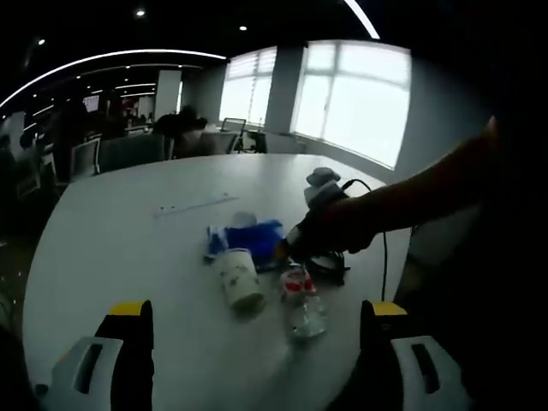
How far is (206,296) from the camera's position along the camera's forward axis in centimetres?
28.0

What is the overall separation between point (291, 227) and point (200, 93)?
18.407 feet

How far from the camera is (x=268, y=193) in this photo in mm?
628

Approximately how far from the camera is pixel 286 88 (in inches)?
100.26

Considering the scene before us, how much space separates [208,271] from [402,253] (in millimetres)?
546

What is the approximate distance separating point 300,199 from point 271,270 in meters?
0.33

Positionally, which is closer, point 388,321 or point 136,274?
point 388,321

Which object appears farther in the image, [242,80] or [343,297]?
[242,80]

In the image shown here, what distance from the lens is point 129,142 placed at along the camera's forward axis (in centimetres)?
89.1

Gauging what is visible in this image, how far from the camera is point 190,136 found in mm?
1290

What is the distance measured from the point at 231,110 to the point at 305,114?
6.957ft

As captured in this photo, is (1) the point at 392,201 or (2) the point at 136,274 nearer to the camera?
(1) the point at 392,201

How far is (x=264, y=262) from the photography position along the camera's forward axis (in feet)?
1.20

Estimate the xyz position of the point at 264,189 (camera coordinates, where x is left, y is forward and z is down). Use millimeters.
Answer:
(15, 656, -96)

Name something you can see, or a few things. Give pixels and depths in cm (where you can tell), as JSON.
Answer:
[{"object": "white round-edged desk", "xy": [110, 247]}, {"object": "thin white strip", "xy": [195, 205], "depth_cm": 51.6}, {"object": "clear water bottle", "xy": [301, 304]}, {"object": "paper cup", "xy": [240, 280], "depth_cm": 28.0}]

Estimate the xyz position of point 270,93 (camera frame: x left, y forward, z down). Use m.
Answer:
(-0.037, 2.827, -2.270)

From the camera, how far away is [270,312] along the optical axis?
0.889 ft

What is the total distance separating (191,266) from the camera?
32.9 cm
